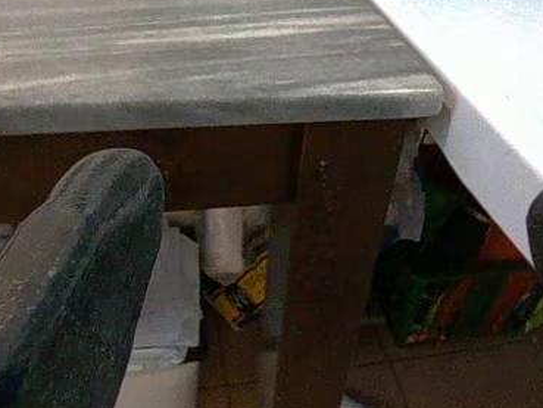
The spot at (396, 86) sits 29.1 centimeters from the camera.
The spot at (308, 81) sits 28.9 centimeters from the camera.
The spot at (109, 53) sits 29.5 centimeters from the camera.
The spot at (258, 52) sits 31.0 centimeters from the camera.
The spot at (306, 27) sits 34.3 centimeters from the camera.
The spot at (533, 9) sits 41.7 centimeters from the camera.
